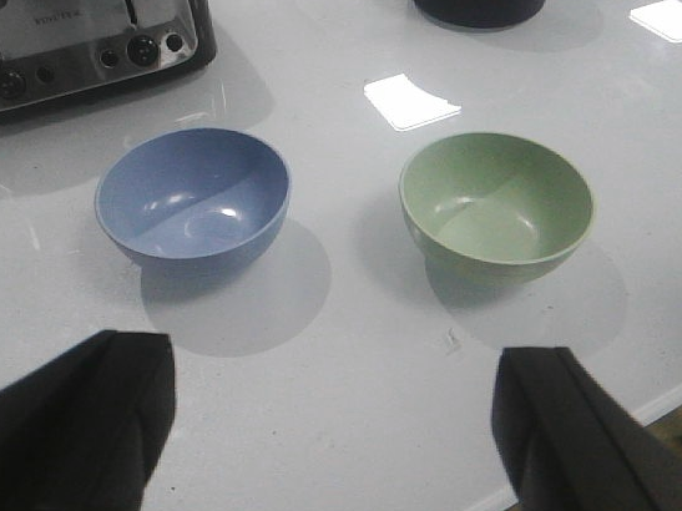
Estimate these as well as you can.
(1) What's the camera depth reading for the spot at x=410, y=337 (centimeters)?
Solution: 41.5 cm, roughly.
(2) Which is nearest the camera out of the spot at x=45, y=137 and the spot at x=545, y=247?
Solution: That would be the spot at x=545, y=247.
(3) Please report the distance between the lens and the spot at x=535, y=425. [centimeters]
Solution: It's roughly 9.1 cm from the lens.
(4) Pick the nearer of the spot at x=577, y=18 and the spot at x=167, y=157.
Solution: Going with the spot at x=167, y=157.
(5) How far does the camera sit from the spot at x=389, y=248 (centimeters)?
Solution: That's 46.7 cm.
